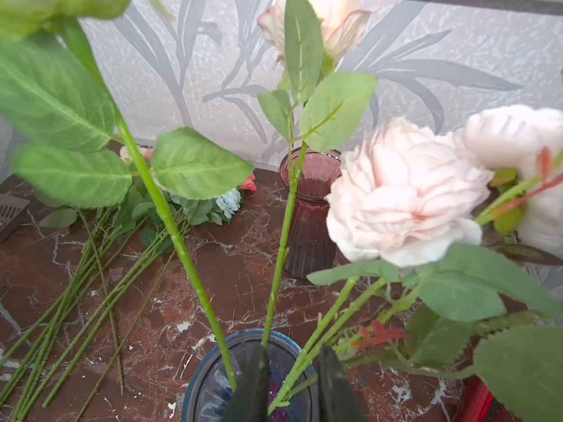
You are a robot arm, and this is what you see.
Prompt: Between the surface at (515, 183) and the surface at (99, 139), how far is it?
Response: 0.21 m

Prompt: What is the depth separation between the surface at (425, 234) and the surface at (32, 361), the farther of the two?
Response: 0.32 m, approximately.

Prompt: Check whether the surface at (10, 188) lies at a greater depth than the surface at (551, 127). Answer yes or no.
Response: yes

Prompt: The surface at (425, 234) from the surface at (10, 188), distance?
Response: ~0.85 m

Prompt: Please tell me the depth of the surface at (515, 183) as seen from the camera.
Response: Estimated at 0.13 m.

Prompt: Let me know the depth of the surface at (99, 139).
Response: 0.14 m from the camera.

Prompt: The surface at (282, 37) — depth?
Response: Close to 0.18 m.

